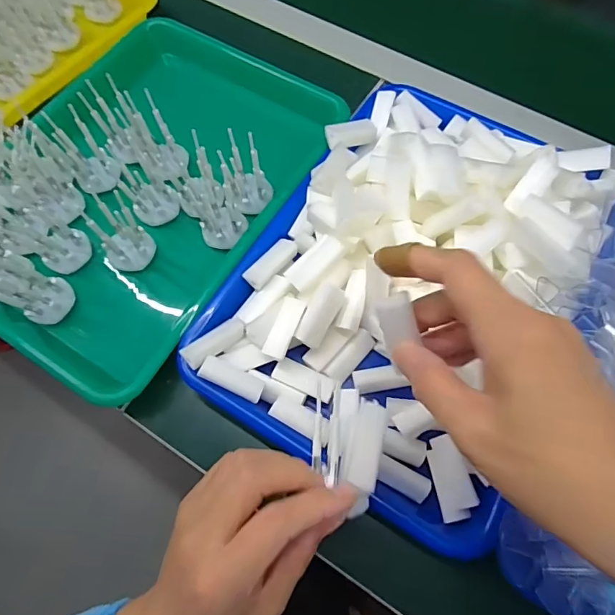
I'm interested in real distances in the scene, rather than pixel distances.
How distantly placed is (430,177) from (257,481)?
0.228 m

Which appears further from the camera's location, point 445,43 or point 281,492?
point 445,43

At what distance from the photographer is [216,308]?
352mm

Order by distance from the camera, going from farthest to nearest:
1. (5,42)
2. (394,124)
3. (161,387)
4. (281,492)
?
1. (5,42)
2. (394,124)
3. (161,387)
4. (281,492)

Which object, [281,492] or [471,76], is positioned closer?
[281,492]

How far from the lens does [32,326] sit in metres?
0.372

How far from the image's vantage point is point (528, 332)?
0.176m

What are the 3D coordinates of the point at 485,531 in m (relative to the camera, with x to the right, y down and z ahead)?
(0.111, 0.139, 0.279)

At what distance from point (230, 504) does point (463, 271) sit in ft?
0.533

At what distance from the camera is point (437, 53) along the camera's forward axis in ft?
3.775

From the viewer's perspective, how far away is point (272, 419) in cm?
31.7

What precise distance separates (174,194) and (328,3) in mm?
1157

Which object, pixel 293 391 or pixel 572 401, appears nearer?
pixel 572 401

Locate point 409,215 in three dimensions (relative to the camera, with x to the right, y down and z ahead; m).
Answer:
(0.078, -0.070, 0.341)

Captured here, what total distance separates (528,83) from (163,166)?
977 mm

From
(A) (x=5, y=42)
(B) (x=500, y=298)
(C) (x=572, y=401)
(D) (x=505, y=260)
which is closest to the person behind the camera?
(C) (x=572, y=401)

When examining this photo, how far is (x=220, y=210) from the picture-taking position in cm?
39.0

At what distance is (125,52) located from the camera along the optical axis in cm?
45.3

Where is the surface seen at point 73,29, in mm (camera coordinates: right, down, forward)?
(-248, -296, 488)

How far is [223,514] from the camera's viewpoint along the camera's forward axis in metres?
0.234

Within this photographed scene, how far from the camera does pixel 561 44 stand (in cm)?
96.3

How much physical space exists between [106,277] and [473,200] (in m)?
0.303

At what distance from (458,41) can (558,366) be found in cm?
120.2
